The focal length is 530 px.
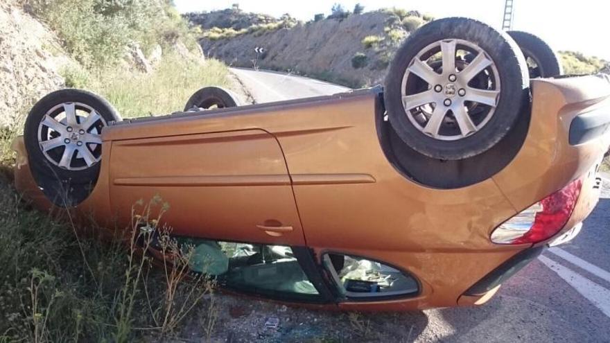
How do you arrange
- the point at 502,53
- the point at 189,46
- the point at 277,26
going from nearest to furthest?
the point at 502,53 → the point at 189,46 → the point at 277,26

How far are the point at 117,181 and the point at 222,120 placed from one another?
87 centimetres

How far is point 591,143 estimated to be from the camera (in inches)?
99.0

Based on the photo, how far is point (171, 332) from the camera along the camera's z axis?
2.95m

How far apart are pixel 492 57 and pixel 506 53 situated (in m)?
0.07

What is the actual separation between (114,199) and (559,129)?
262 centimetres

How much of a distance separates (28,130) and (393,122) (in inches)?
107

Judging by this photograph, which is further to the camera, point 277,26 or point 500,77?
point 277,26

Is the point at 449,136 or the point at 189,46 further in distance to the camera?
the point at 189,46

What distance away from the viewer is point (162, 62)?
1545 cm

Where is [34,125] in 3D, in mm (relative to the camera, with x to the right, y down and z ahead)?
(-1964, -337, 3830)

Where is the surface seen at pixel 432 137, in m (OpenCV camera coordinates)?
(0.63, -0.17, 2.61)

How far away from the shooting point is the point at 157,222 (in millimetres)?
2857

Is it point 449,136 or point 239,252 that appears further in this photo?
point 239,252

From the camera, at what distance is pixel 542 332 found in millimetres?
3184

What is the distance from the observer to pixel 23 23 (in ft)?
26.7

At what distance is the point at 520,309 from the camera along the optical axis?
3.48m

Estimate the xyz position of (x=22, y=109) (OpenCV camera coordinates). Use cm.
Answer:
(-299, -66, 560)

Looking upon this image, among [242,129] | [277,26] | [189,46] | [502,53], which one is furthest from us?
[277,26]

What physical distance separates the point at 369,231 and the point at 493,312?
1.26 m

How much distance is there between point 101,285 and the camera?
3201mm

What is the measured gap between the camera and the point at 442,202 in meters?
2.59

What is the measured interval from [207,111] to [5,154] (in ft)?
8.30
